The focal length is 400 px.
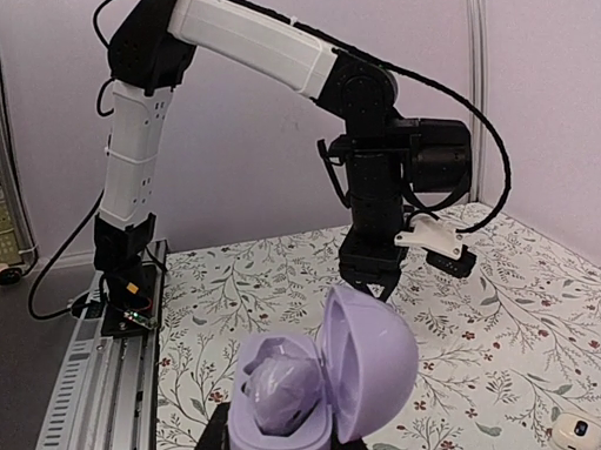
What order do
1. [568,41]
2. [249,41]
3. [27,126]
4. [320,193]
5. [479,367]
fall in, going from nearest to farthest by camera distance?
[249,41], [479,367], [568,41], [27,126], [320,193]

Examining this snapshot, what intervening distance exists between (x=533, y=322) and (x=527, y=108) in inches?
18.21

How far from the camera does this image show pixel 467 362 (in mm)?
421

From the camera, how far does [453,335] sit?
18.51 inches

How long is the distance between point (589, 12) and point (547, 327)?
1.704ft

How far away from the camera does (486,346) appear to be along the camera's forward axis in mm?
441

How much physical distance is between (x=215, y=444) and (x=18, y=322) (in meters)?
0.626

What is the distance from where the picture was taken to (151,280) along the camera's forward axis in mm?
625

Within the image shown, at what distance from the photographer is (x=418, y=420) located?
1.164ft

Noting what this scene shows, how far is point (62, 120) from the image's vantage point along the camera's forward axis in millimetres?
640

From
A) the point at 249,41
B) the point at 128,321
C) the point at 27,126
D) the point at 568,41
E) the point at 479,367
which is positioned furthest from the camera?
the point at 27,126

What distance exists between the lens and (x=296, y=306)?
0.559 metres

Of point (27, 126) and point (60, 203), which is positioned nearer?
point (27, 126)

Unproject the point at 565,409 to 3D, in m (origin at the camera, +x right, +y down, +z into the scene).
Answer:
(0.279, 0.193, 0.328)

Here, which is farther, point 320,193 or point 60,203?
point 320,193

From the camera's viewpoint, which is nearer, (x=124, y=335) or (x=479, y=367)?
(x=479, y=367)

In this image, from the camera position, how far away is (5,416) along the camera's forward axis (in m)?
0.340

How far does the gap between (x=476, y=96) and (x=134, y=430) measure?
91.5cm

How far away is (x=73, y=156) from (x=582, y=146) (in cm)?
94.3

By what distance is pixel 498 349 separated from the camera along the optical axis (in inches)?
16.99

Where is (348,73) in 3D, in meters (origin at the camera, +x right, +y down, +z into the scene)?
(0.044, -0.133, 0.335)

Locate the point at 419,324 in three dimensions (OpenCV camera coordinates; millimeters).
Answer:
(155, 130, 498)
